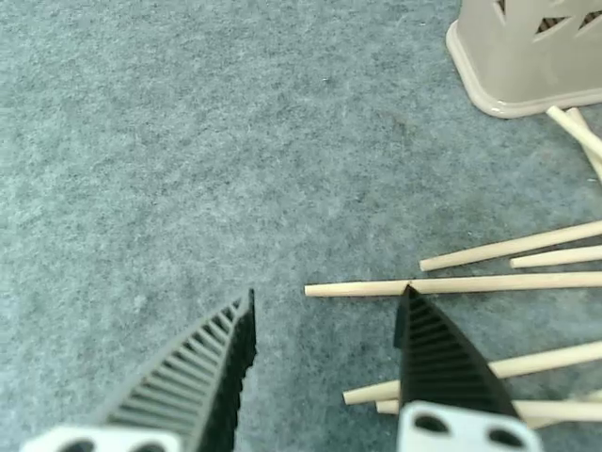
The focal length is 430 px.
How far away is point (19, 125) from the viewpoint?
0.19 metres

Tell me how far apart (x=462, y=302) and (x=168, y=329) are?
0.343ft

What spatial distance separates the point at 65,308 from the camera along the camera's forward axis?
0.16 m

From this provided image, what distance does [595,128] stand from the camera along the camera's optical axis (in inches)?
6.75

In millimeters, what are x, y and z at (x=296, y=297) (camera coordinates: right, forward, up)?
(3, 156, -29)

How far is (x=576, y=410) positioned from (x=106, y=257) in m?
0.17

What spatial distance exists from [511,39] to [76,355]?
19.2 cm

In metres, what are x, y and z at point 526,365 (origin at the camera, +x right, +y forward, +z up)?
(0.077, 0.139, -0.048)

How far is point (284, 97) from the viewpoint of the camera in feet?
0.62

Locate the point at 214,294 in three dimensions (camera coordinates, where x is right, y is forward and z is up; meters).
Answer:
(-0.027, 0.157, -0.028)

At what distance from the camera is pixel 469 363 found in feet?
0.30

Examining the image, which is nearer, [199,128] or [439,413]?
[439,413]

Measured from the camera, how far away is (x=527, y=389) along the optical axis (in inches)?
5.55

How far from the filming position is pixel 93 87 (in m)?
0.19

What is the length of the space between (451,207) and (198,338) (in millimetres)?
109

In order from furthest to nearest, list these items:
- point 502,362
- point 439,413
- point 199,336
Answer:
1. point 502,362
2. point 199,336
3. point 439,413

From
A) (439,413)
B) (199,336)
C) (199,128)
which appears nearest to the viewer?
(439,413)

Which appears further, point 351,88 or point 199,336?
point 351,88

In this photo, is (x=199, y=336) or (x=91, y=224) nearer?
(x=199, y=336)

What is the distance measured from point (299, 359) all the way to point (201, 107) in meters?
0.11

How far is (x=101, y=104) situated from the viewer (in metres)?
0.19

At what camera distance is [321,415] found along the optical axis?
0.14 meters

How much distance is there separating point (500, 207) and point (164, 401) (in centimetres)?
13.8
